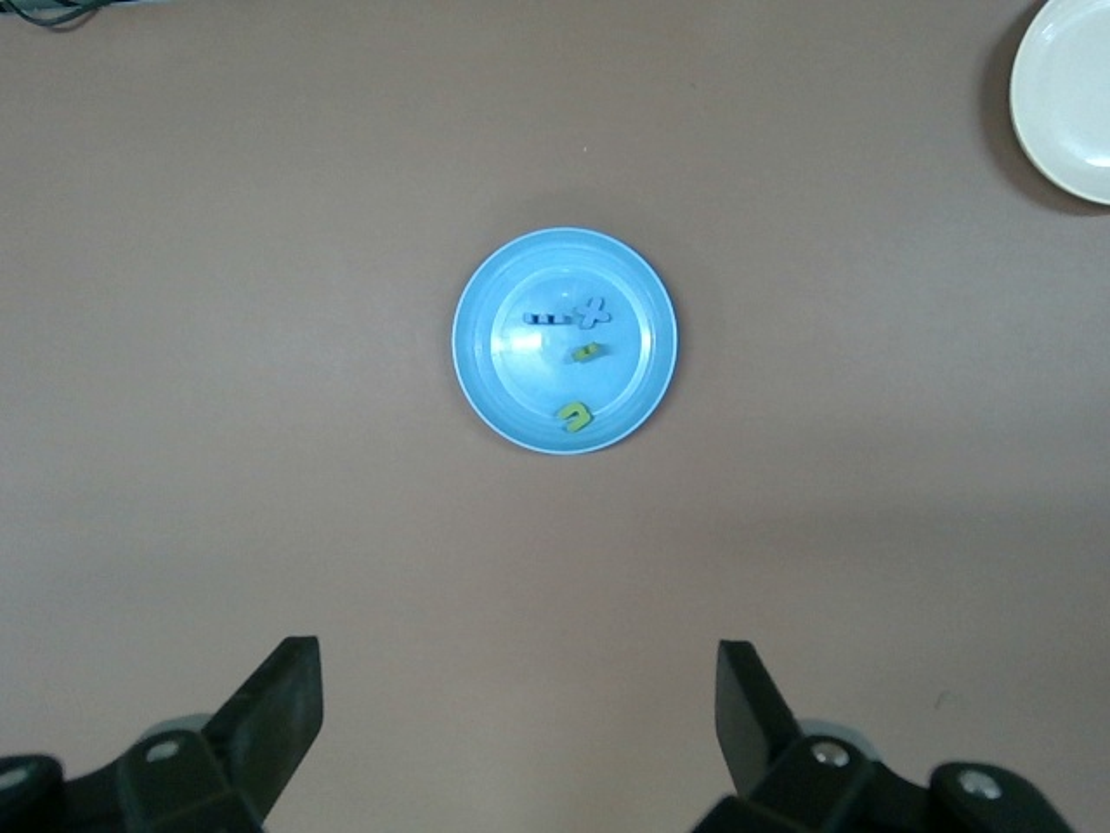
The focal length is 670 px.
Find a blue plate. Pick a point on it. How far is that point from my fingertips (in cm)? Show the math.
Where the fingertips would meet: at (518, 678), depth ≈ 16.4 cm
Blue plate: at (564, 339), depth ≈ 61.3 cm
Forward = object depth − fingertip depth = 61.3 − 16.4 = 44.9 cm
Right of the fingertips ≈ 1.4 cm
Down from the fingertips ≈ -13.9 cm
Distance = √(forward² + right² + down²) = √(44.9² + 1.4² + (-13.9)²) = 47.0 cm
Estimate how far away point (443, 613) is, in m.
0.65
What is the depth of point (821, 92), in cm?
58.9
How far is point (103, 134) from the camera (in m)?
0.64
